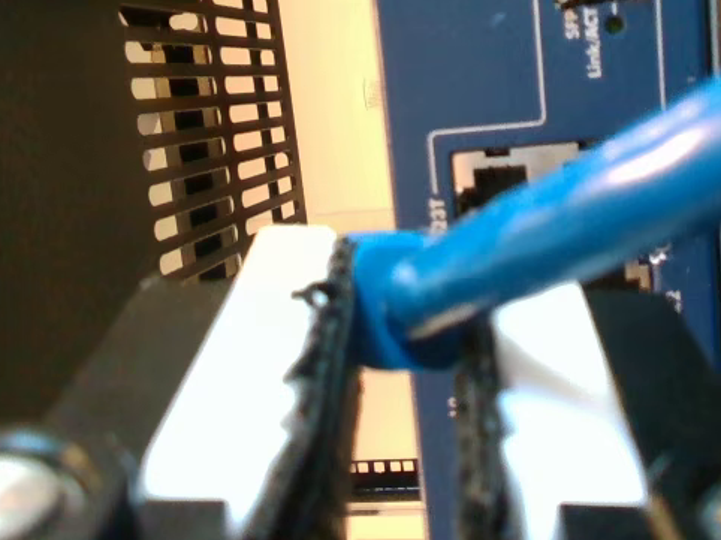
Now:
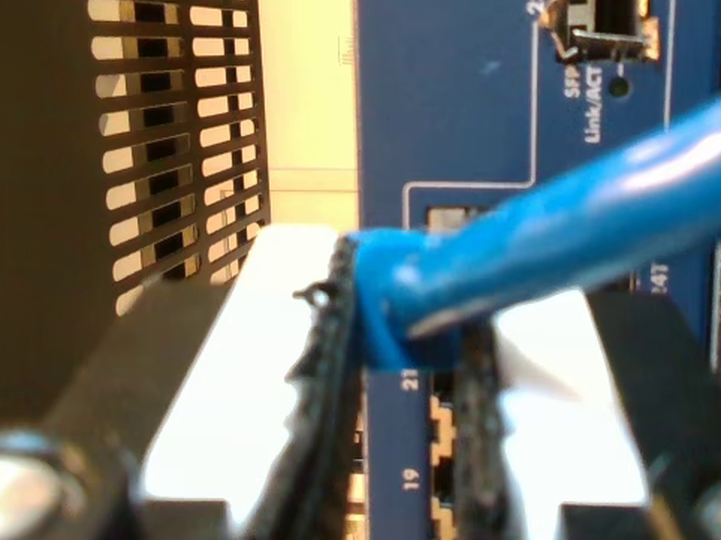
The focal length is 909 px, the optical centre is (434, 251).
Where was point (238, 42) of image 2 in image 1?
[267, 79]
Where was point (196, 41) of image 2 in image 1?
[228, 79]
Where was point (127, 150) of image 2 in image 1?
[170, 184]
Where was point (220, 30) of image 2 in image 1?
[249, 69]
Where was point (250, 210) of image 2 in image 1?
hidden
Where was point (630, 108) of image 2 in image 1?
[626, 42]
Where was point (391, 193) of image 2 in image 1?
[417, 144]
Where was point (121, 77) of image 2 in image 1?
[160, 115]
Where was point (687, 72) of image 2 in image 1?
[674, 4]
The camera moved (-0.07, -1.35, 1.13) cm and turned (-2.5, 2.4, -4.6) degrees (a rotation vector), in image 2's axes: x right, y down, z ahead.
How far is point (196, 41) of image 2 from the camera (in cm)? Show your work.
Same point in image 1: (228, 79)
Lens distortion: small
Without the rotation = (228, 79) rotated by (2.5, -2.4, 4.6) degrees = (202, 18)
Disparity in y = 18 - 41 = -23 px
Pixels from centre = 18 - 251 = -233 px
Depth = (focal length × move down - pixels from centre × move ahead) / disparity = (909 × (-1.35) - (-233) × 1.13) / (-23) = (-1227.15 - (-263.29)) / (-23) = -963.86 / (-23) = 41.9 cm
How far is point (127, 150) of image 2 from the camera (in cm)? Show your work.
Same point in image 1: (170, 184)
Lens distortion: small
Without the rotation = (170, 184) rotated by (2.5, -2.4, 4.6) degrees = (135, 120)
Disparity in y = 120 - 150 = -30 px
Pixels from centre = 120 - 251 = -131 px
Depth = (focal length × move down - pixels from centre × move ahead) / disparity = (909 × (-1.35) - (-131) × 1.13) / (-30) = (-1227.15 - (-148.03)) / (-30) = -1079.12 / (-30) = 36.0 cm
